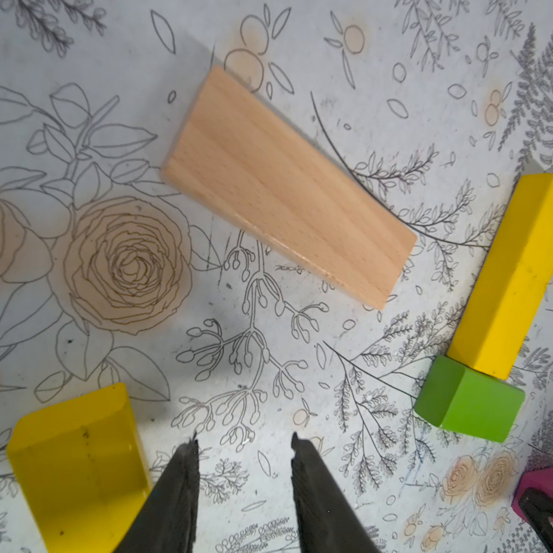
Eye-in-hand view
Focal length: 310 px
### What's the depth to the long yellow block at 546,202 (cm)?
14.1 cm.

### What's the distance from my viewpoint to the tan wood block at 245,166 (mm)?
86 mm.

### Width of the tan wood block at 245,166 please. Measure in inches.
1.2 in.

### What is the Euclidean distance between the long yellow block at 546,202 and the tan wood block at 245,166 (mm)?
148 mm.

